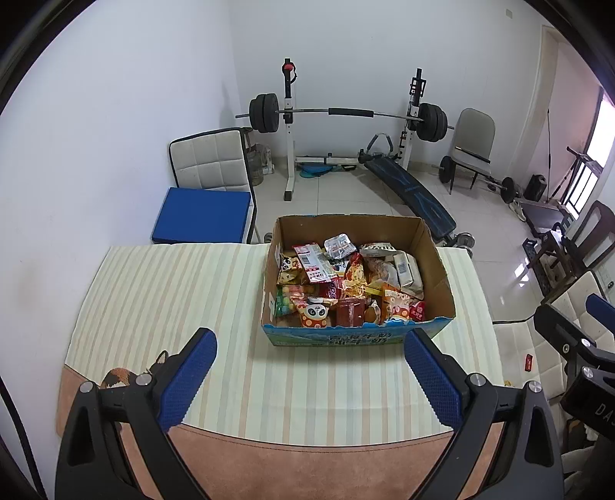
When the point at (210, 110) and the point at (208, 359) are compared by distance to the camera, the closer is the point at (208, 359).
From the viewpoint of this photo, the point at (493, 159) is 176.1 cm away.
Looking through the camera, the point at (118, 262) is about 57.5 cm away.
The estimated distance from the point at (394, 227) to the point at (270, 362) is 39.2 cm.
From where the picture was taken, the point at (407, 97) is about 150.5 cm away.
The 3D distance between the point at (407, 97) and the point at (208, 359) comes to 215.7 cm.
